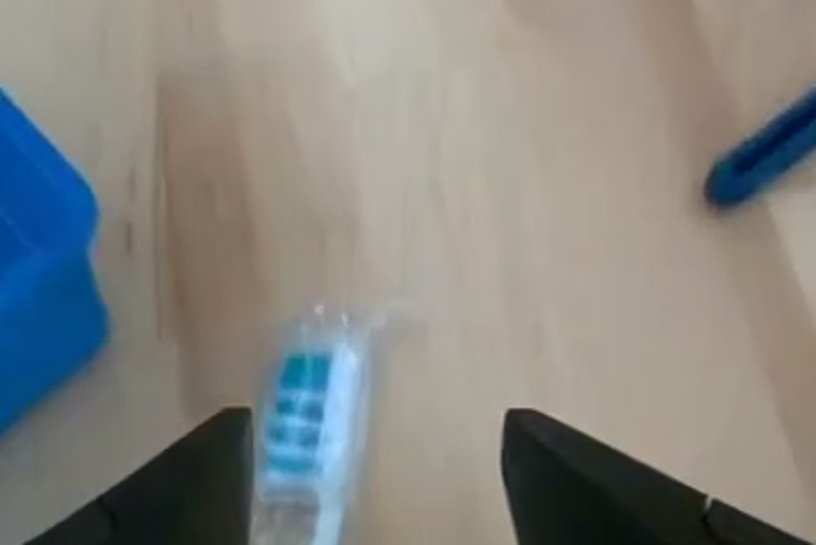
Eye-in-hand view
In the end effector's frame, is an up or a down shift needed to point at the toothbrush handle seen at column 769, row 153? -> up
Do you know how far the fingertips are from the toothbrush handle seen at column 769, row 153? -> 12.6 cm
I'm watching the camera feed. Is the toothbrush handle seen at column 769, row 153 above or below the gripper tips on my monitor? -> above
